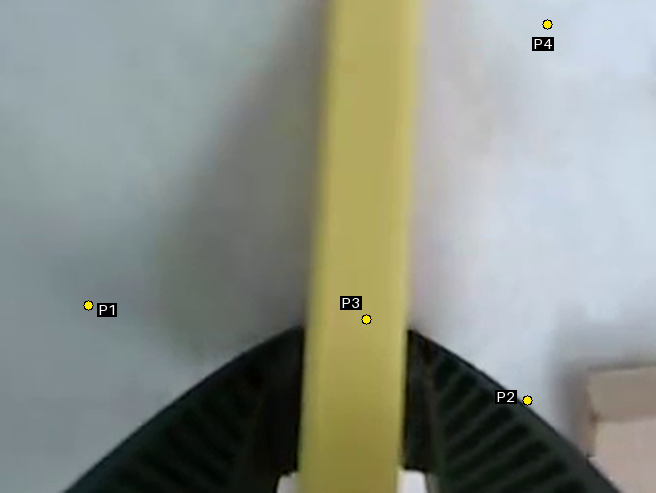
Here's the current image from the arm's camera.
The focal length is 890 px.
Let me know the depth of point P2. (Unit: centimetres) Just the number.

12.9

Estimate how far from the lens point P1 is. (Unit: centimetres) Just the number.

12.4

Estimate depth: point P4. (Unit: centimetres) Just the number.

9.3

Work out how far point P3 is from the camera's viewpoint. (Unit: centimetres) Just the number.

9.8

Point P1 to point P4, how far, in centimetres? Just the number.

7.1

